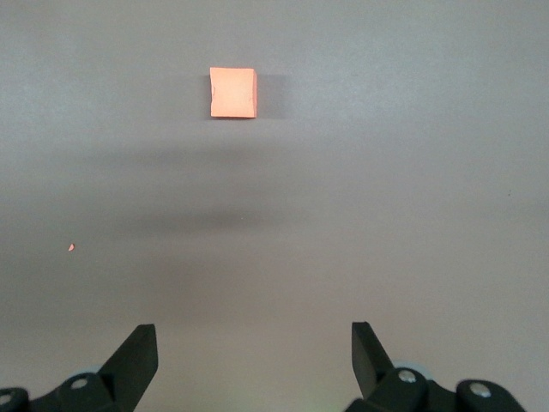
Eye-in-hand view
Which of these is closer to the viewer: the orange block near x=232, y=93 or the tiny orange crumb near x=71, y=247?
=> The closer one is the orange block.
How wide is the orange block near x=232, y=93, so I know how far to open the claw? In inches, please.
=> Around 2.5 in, I'd say.
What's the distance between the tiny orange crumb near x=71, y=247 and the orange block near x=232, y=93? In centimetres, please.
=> approx 38.6 cm
